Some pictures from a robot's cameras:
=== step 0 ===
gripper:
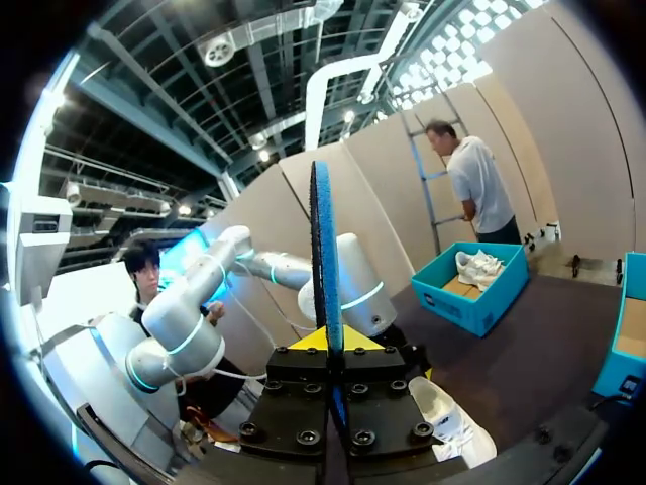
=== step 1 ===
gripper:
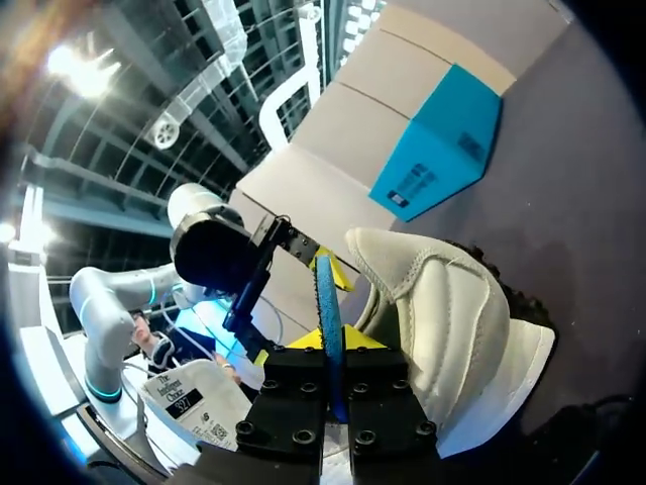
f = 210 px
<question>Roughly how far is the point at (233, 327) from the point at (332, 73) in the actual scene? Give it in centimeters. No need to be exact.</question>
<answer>652</answer>
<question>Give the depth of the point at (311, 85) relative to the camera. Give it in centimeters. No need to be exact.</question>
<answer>442</answer>
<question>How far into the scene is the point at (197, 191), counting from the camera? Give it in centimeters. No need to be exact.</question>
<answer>28</answer>
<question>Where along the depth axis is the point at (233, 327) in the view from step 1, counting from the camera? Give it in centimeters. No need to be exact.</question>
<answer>20</answer>
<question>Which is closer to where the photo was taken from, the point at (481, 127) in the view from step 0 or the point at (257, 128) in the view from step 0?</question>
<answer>point at (481, 127) in the view from step 0</answer>
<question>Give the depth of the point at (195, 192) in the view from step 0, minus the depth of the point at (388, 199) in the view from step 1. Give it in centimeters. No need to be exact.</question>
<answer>461</answer>
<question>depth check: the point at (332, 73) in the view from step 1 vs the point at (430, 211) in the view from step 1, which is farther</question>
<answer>point at (332, 73) in the view from step 1</answer>
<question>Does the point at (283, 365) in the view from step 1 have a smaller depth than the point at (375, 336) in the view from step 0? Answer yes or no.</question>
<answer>Yes.</answer>
